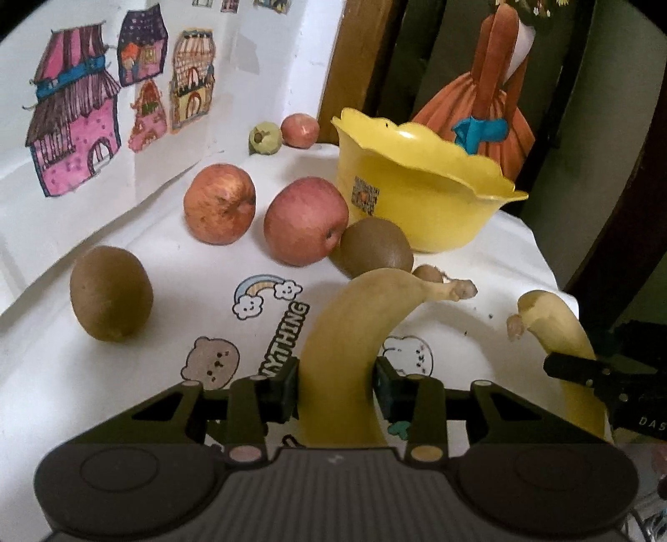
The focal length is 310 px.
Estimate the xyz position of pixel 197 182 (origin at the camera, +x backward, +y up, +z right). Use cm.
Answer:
(-22.2, 8.5, -11.2)

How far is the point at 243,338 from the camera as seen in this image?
191 millimetres

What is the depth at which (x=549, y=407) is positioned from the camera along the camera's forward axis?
0.653 feet

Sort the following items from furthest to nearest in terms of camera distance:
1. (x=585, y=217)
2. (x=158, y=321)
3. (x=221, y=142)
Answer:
1. (x=585, y=217)
2. (x=221, y=142)
3. (x=158, y=321)

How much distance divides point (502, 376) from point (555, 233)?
3.937 feet

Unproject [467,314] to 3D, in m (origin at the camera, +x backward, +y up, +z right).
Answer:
(-0.263, -0.024, 0.120)

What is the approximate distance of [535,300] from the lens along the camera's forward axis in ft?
0.53

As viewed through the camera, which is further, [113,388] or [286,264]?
[286,264]

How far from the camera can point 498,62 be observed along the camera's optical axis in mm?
646

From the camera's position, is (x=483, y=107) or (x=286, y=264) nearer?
(x=286, y=264)

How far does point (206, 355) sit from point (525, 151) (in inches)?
48.81

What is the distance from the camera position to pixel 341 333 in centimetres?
13.3

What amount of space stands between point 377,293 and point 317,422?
0.06 metres

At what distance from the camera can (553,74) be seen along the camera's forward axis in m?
0.70

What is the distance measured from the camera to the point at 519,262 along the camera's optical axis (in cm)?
37.7

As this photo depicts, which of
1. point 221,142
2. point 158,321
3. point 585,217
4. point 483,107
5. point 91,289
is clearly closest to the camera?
point 91,289

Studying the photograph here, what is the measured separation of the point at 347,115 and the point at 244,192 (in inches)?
6.86

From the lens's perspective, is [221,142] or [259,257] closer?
[259,257]

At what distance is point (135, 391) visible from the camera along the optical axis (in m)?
0.14

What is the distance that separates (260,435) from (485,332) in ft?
0.78

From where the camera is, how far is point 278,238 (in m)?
0.23

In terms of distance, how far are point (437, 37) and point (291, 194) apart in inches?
28.81

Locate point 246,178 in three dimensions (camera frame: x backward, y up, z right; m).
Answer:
(-0.232, 0.089, -0.073)
